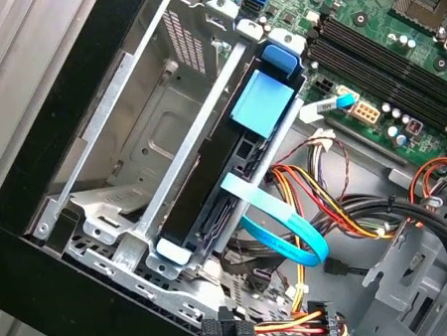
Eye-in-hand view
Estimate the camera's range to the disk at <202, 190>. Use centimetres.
19.2
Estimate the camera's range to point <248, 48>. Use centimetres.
19.3
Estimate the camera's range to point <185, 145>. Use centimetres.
19.2
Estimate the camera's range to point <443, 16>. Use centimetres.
32.7
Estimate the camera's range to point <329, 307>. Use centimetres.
16.8
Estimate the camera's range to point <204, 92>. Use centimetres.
34.0
